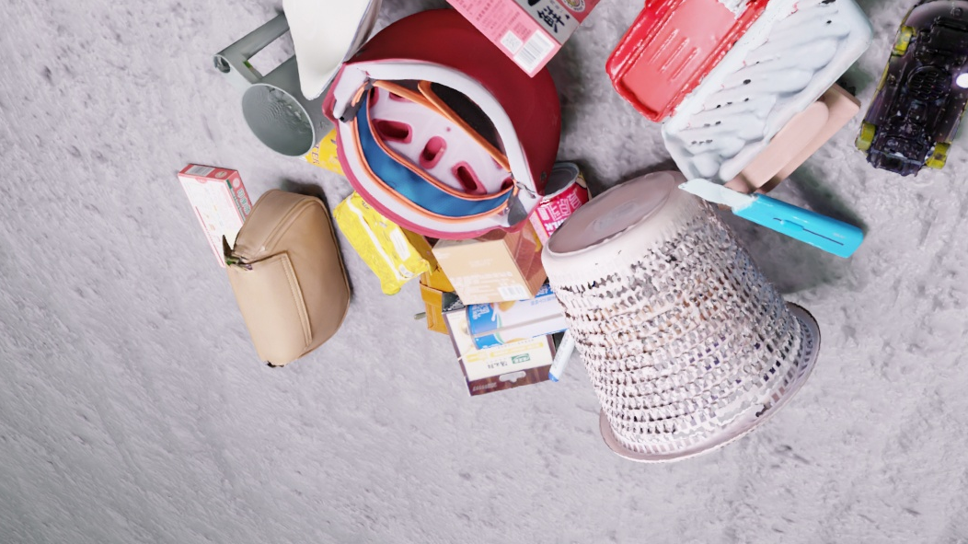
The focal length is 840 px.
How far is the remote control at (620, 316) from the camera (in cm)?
93.2
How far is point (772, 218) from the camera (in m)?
0.71
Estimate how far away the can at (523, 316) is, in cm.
89.6
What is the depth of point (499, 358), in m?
0.95
